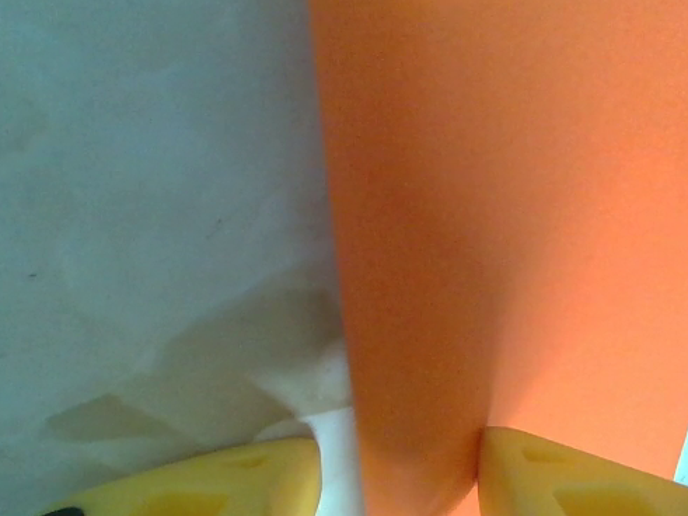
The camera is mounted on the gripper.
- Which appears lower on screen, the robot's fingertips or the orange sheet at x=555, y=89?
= the robot's fingertips
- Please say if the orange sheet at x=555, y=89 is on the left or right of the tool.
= right
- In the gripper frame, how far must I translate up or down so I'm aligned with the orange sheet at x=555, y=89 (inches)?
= 2.3 up
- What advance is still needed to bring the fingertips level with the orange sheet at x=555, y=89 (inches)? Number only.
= 0.4
